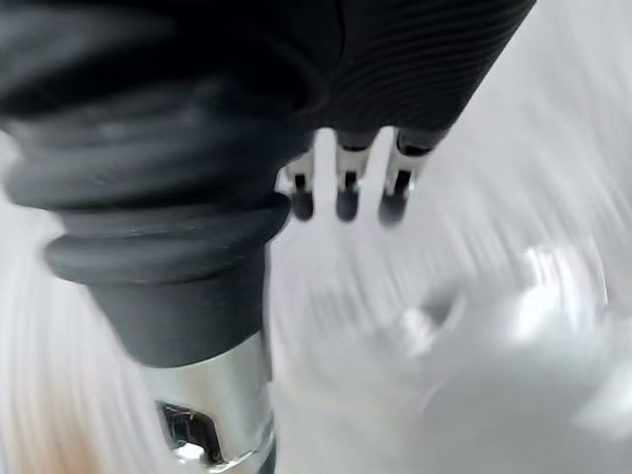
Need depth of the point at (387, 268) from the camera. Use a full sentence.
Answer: Measured from the camera, the point at (387, 268) is 584 mm away.
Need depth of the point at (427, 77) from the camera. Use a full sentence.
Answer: Measured from the camera, the point at (427, 77) is 62 mm away.
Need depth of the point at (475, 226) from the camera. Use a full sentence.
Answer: Measured from the camera, the point at (475, 226) is 556 mm away.
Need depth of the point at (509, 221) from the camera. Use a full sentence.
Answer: Measured from the camera, the point at (509, 221) is 545 mm away.
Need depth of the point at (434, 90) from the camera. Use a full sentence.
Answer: Measured from the camera, the point at (434, 90) is 66 mm away.
